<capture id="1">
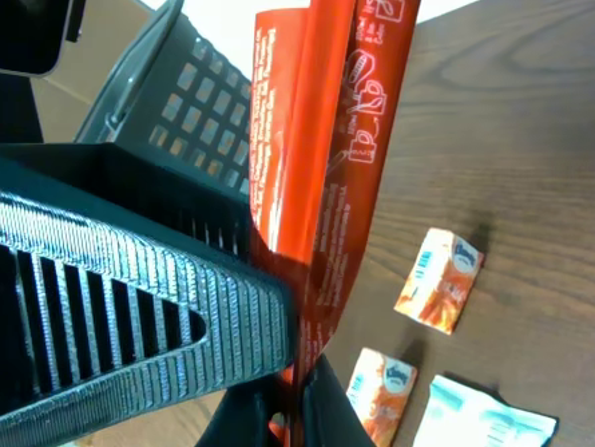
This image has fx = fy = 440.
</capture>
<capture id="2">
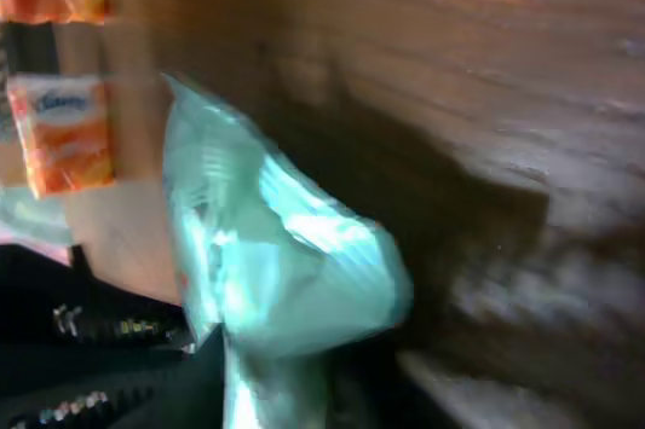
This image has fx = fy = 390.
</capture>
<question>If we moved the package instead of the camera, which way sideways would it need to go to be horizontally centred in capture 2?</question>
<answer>Right</answer>
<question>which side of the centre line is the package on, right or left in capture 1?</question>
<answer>Right</answer>
